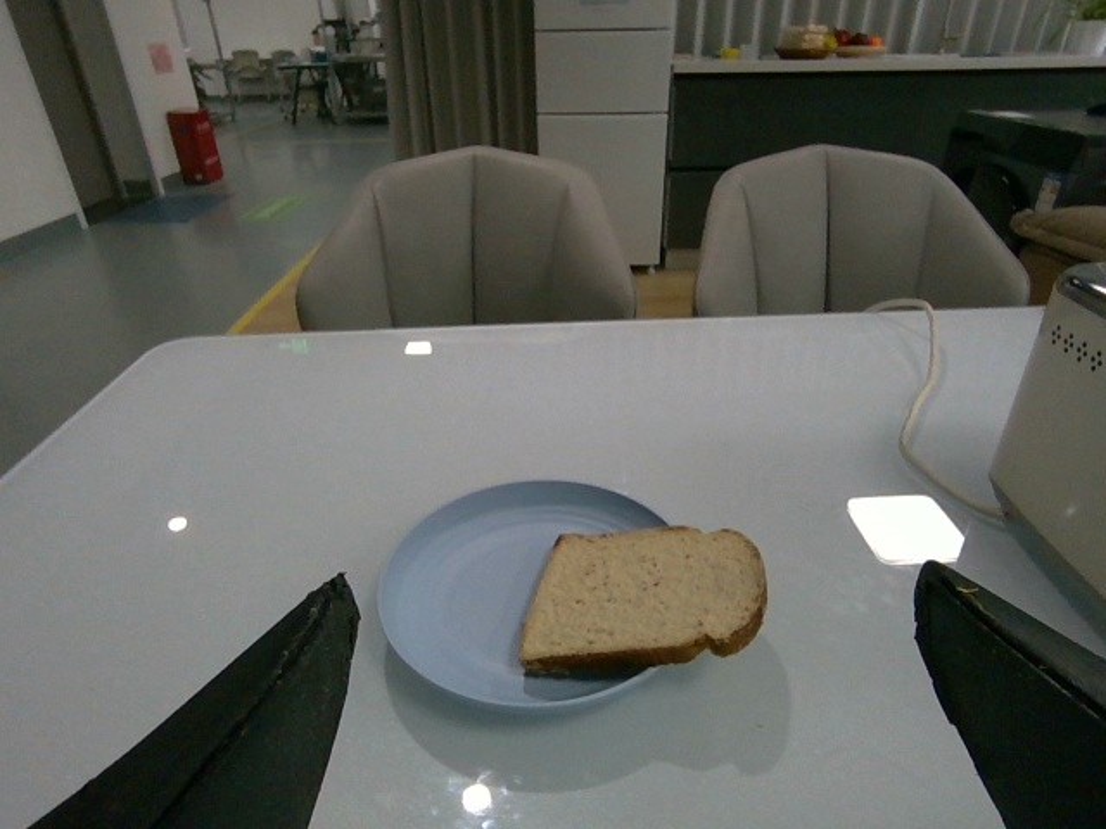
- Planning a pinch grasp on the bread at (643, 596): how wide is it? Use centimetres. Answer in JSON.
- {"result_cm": 13.7}
